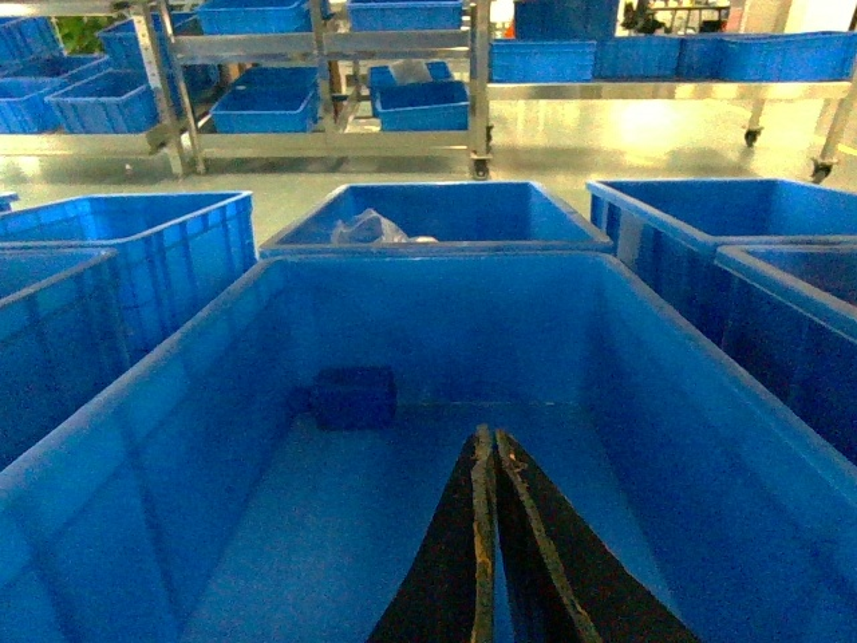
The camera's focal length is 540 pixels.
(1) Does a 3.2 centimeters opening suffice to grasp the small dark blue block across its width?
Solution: no
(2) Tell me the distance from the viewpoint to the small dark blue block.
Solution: It's 49.5 centimeters away.
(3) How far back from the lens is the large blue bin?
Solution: Roughly 29.2 centimeters from the viewpoint.
